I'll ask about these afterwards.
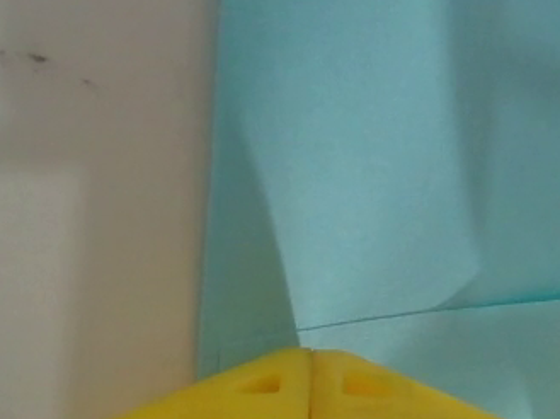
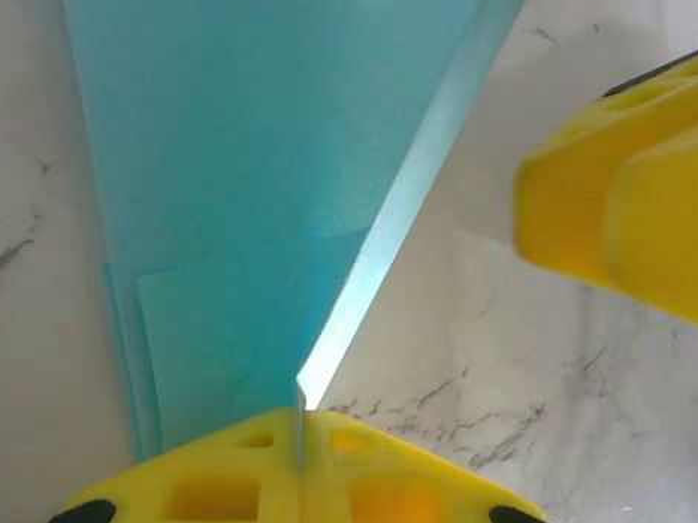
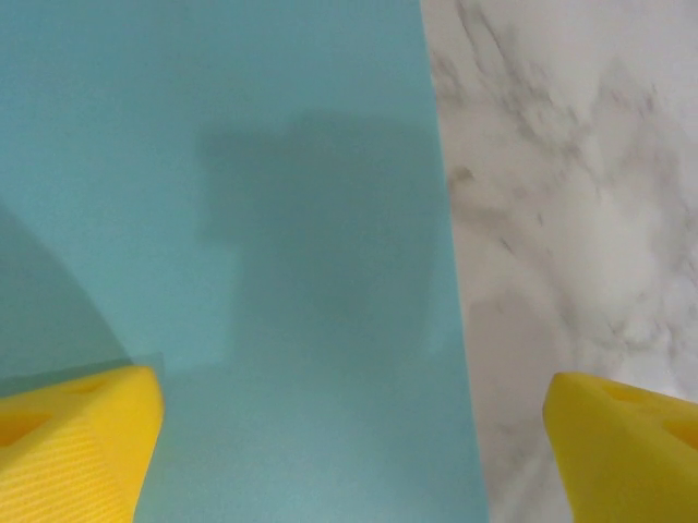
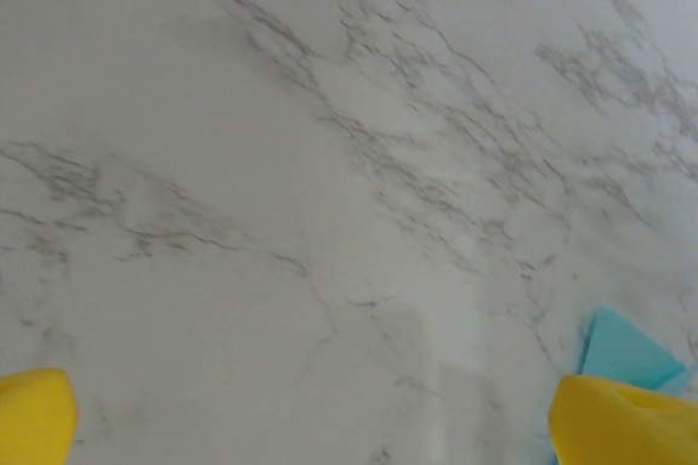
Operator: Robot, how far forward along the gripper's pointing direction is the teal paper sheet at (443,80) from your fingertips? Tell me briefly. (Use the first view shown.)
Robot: Approximately 2.5 cm.
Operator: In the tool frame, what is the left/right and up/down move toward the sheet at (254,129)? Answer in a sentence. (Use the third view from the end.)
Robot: I'd say 0.8 cm to the left and 4.4 cm up.
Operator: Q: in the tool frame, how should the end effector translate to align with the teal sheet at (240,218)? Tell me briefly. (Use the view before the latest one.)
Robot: Approximately 2.7 cm to the left and 3.0 cm up.
